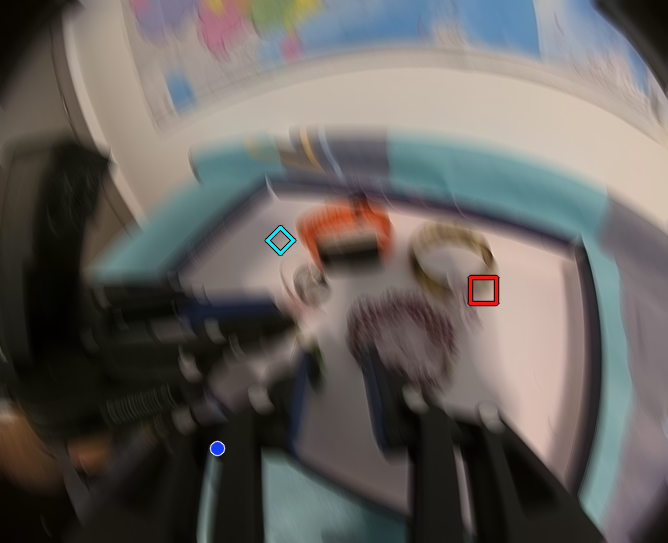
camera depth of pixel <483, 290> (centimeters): 14.8
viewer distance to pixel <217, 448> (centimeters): 6.2
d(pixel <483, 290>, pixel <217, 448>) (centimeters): 16.6
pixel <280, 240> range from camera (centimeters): 21.9
